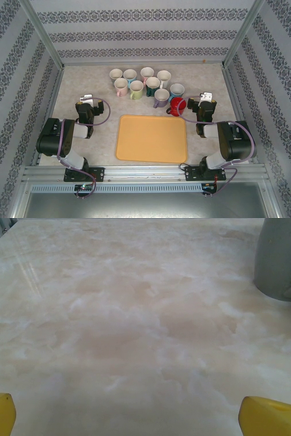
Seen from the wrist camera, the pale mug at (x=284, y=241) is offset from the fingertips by 5.1 in to the right.
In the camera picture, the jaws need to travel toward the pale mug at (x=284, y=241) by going up.
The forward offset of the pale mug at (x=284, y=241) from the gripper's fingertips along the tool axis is 5.0 in.
